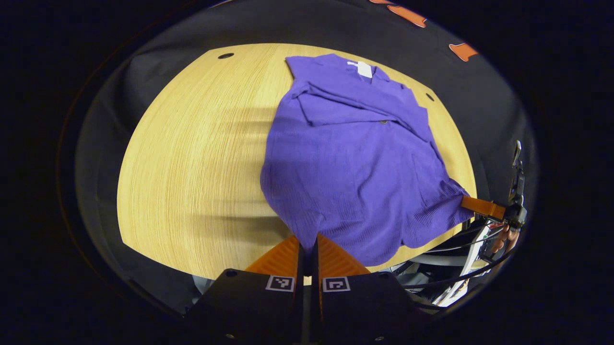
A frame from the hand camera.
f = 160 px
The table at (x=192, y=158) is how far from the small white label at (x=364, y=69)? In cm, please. Roughly 59.4cm.
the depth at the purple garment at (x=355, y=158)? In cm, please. 24.6cm or so.
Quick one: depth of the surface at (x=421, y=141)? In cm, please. It's 30.4cm away.
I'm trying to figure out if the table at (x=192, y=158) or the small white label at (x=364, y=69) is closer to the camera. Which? The table is nearer.
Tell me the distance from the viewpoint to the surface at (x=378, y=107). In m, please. 0.276m.
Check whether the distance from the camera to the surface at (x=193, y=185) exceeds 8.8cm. Yes.
